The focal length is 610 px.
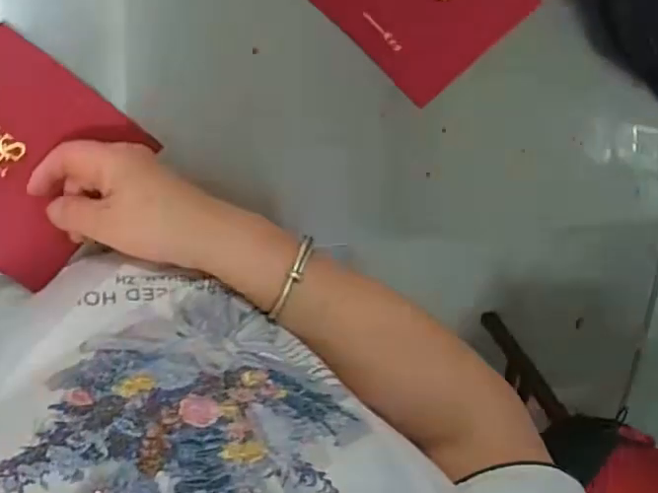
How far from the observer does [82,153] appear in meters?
0.345

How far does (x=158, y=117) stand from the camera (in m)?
0.944

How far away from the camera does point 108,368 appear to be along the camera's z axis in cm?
28.6

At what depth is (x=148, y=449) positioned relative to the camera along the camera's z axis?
245mm

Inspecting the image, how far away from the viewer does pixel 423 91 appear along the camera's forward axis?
48.2 cm

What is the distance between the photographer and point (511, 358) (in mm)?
1602

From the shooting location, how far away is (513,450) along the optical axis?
0.325 metres

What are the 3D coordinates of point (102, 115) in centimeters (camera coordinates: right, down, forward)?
(-14.8, -8.9, 37.6)

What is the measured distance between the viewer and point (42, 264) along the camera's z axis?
0.375 m

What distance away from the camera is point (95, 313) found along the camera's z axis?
1.076ft
